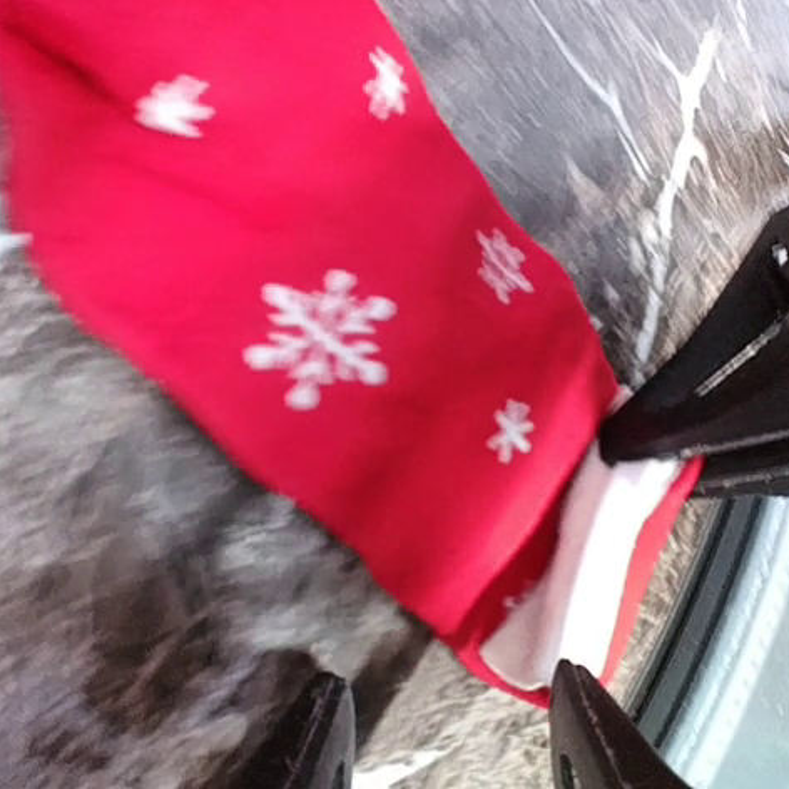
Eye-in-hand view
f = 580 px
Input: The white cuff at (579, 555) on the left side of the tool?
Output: no
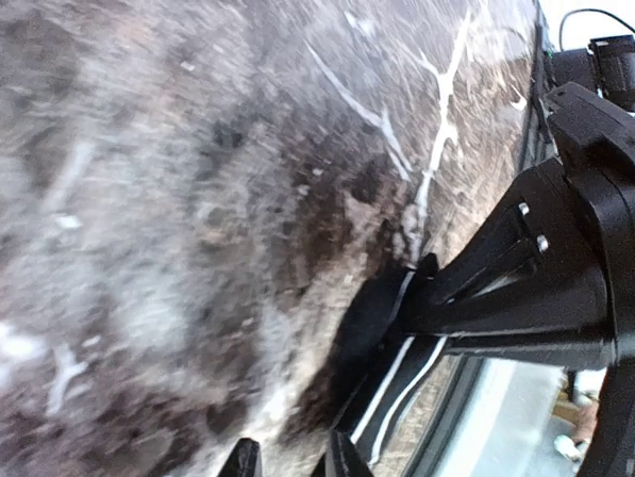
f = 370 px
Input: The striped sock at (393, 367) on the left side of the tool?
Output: no
